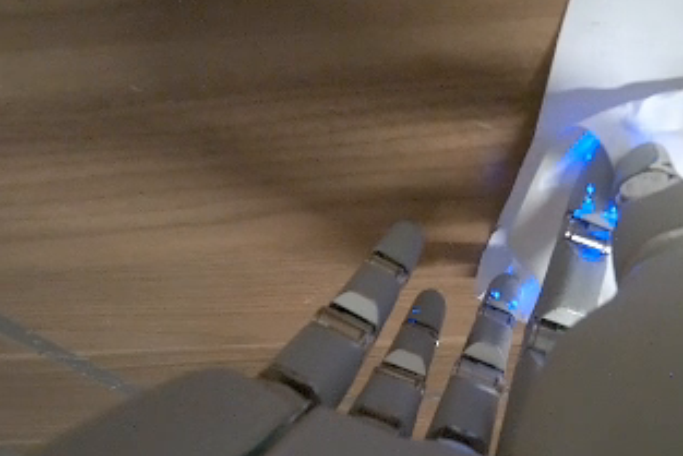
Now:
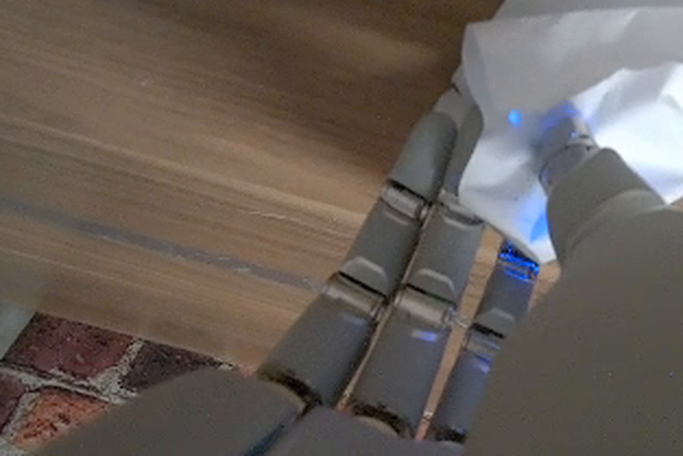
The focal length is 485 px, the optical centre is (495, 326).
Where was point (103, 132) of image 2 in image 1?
[272, 335]
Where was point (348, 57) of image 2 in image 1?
[455, 248]
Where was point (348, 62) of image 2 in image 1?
[454, 250]
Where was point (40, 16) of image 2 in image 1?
[245, 282]
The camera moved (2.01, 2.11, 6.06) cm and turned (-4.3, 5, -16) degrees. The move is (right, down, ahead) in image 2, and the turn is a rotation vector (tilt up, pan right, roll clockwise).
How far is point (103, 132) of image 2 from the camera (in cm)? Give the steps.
Same point in image 1: (272, 335)
Lens distortion: small, but non-square pixels can throw off triangulation
Depth ≈ 20.4 cm
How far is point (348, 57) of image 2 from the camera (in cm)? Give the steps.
Same point in image 1: (455, 248)
Lens distortion: small, but non-square pixels can throw off triangulation
Depth ≈ 14.5 cm
